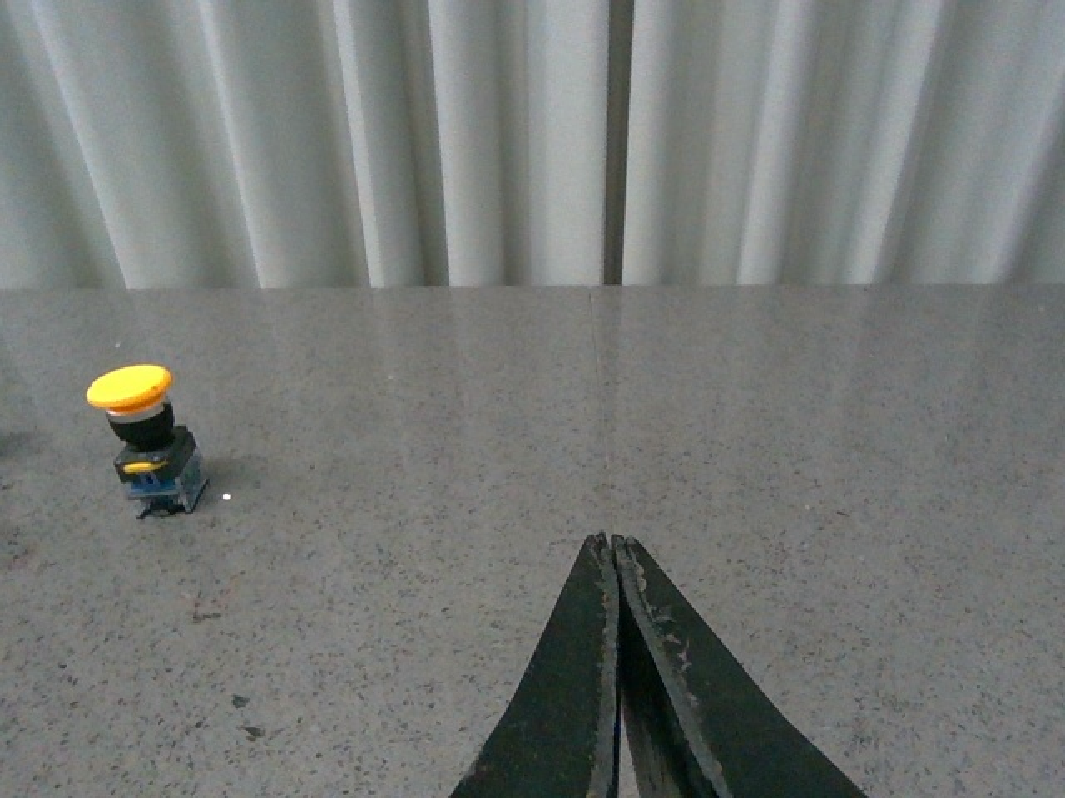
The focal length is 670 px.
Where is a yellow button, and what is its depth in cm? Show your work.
Pixel: (130, 389)
Edge pixels: (89, 388), (167, 388)
Size in pixels = 167 - 89 = 78 px
Physical size ≈ 3.8 cm
Depth = focal length * physical size / size in pixels = 670 * 3.8 / 78 = 32.6 cm
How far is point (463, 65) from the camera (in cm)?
58.0
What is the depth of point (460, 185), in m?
0.636
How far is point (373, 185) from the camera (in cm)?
63.5
